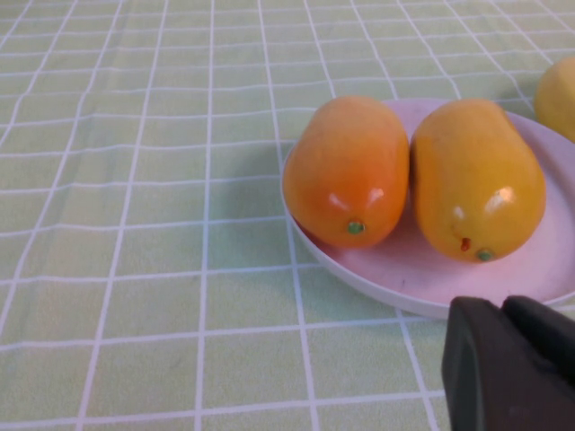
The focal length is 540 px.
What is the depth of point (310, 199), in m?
0.263
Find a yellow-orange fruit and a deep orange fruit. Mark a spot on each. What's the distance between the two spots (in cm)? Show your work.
Yellow-orange fruit: pixel (476, 180), depth ≈ 25.2 cm
Deep orange fruit: pixel (349, 171), depth ≈ 25.6 cm
Offset in the image plane ≈ 5.8 cm
Depth offset = 25.6 - 25.2 = 0.4 cm
Total distance = √(offset in the image plane² + depth offset²) = √(5.8² + 0.4²) = 5.8 cm
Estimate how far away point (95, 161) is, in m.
0.367
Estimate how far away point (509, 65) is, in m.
0.453
